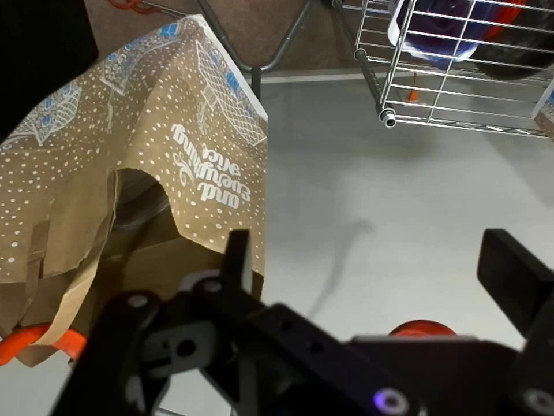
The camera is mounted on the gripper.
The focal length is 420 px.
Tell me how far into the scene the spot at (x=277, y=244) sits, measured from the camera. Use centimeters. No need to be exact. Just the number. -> 97
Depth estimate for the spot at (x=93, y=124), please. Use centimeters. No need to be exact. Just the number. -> 52
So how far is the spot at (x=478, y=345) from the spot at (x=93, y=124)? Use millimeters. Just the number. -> 520
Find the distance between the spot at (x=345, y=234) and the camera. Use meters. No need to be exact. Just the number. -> 0.99
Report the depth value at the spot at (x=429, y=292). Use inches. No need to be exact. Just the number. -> 34
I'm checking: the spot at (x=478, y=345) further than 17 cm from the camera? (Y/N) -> N
